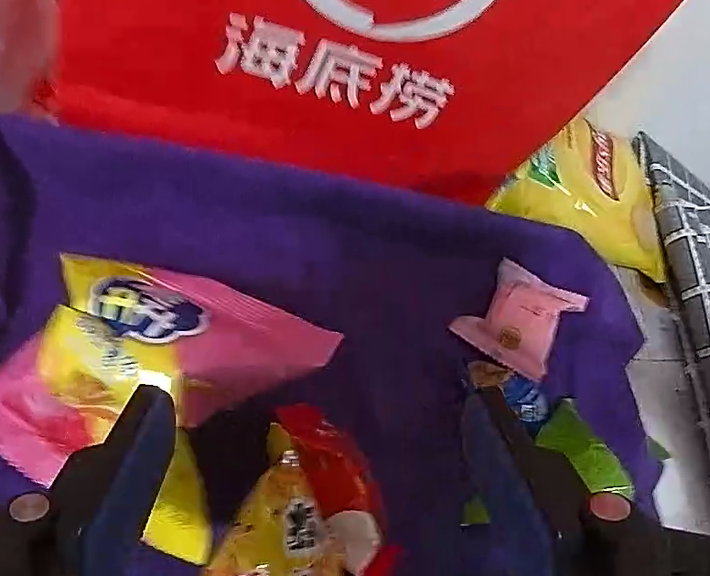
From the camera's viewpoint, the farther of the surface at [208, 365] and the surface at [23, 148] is the surface at [23, 148].
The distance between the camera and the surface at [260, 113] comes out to 22.8 cm.
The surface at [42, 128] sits 20.4 cm from the camera.
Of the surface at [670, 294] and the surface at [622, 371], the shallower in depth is the surface at [622, 371].
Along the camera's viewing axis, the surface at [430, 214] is 28.0 cm out.
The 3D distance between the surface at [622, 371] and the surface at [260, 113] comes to 23.8 cm.
